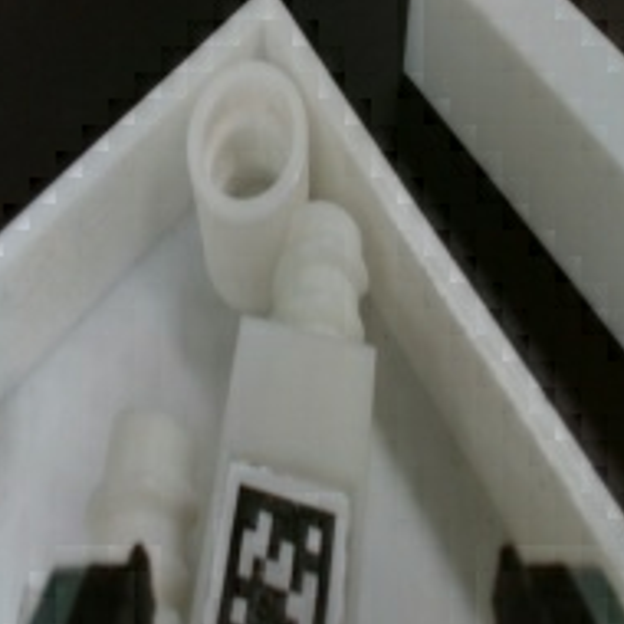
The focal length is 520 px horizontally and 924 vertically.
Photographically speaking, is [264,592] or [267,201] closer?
[264,592]

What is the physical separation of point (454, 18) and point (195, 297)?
94mm

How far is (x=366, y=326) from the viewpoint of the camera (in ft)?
0.492

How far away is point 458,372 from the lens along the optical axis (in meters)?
0.127

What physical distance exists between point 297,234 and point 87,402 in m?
0.066

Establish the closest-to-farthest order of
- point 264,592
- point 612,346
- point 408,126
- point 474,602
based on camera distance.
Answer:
1. point 264,592
2. point 474,602
3. point 612,346
4. point 408,126

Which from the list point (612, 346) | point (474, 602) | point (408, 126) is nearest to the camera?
point (474, 602)

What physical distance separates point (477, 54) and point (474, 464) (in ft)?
0.236

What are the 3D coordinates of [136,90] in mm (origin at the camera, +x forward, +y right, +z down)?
(190, -65, -46)

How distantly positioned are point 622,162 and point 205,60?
4.45 inches

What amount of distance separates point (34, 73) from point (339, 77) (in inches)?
4.54

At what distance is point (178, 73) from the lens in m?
0.150

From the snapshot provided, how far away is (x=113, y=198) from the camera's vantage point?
14.6 centimetres

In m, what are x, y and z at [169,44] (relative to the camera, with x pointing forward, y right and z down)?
(0.197, -0.054, -0.057)

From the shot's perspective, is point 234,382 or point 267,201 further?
point 267,201

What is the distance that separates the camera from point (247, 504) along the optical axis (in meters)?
0.103

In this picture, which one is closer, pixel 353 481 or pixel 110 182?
pixel 353 481

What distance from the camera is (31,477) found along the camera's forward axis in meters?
0.140

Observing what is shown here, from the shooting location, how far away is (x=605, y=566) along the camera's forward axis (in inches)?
4.04

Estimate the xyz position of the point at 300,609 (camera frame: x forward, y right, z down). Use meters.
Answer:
(0.096, -0.002, 0.031)

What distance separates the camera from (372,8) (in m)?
0.200

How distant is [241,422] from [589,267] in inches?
4.10

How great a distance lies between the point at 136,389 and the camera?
147 millimetres
